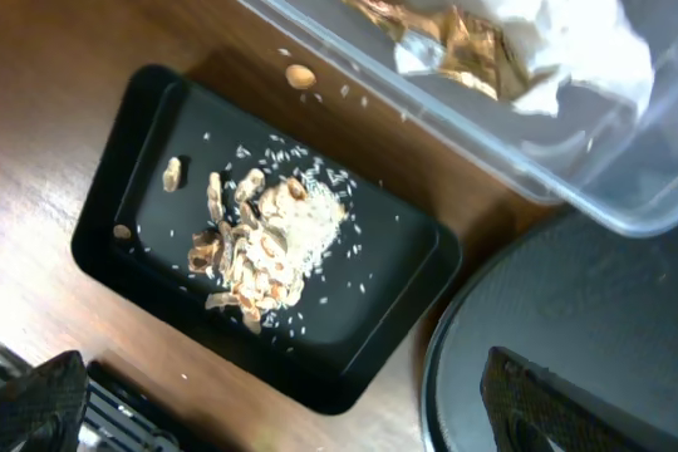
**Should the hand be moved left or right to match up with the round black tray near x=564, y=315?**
right

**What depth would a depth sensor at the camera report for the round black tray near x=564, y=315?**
31 centimeters

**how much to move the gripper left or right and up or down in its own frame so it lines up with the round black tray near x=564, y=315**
right 21 centimeters; down 13 centimeters

